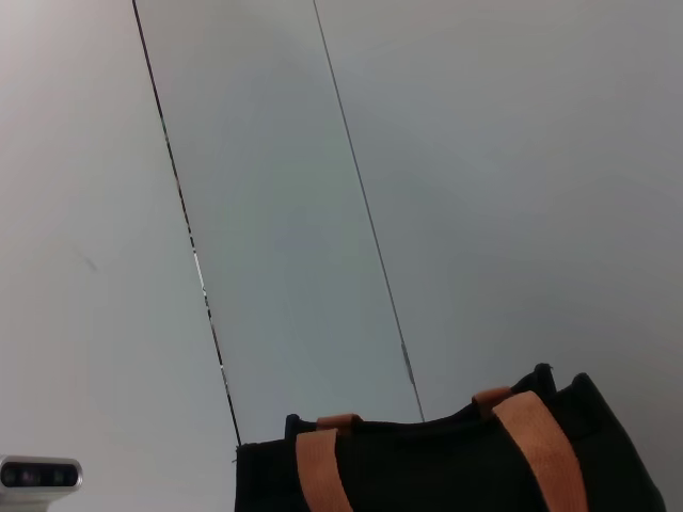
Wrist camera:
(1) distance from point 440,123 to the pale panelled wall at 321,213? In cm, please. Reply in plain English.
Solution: It's about 21.2 cm.
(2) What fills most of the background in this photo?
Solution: Plain pale panels with thin seams
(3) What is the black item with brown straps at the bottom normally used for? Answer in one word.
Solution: Carrying
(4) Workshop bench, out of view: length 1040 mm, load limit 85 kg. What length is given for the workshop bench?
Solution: The workshop bench is listed as 1040 mm long.
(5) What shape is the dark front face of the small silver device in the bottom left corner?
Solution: A wide rounded rectangle
